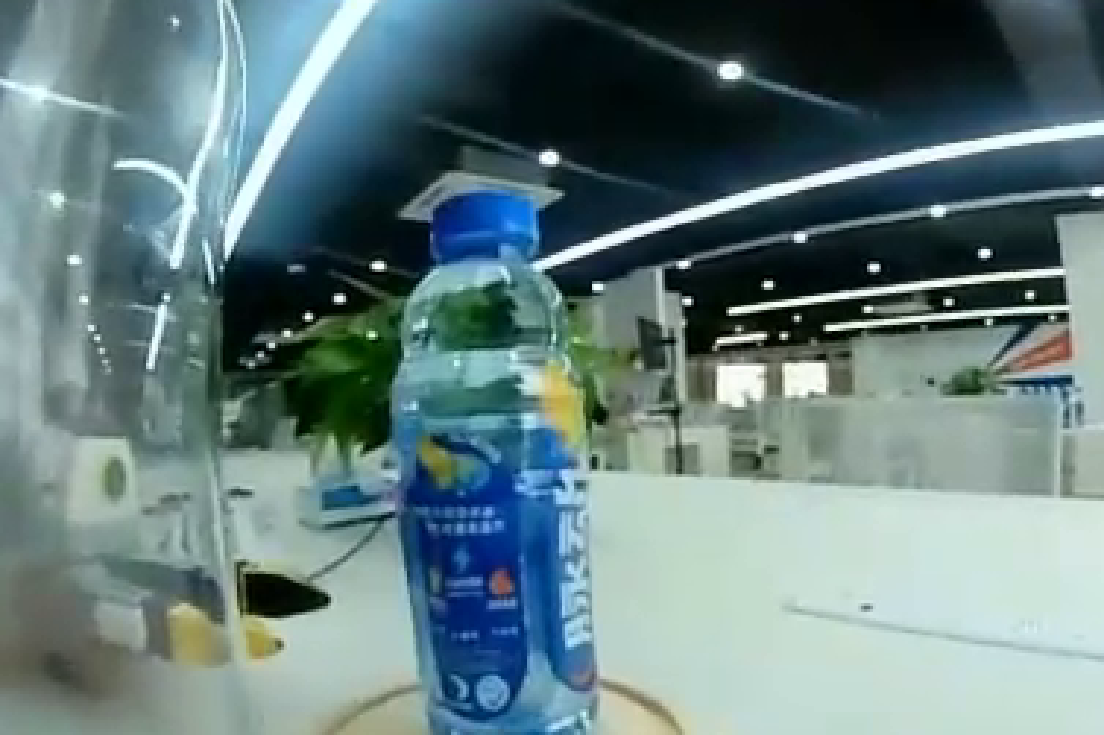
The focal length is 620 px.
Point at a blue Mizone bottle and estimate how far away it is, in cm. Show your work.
Position in the image: (496, 505)
Opposite edges: (397, 473), (587, 463)
Apparent span = sqrt((587 - 397)**2 + (473 - 463)**2) = 190 px
True span ~ 6.6 cm
Depth = focal length * true span / apparent span = 620 * 6.6 / 190 = 21.5 cm
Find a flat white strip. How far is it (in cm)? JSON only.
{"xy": [1017, 631], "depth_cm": 30.9}
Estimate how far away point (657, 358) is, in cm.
450.1
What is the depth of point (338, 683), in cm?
30.4
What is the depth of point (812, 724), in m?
0.246
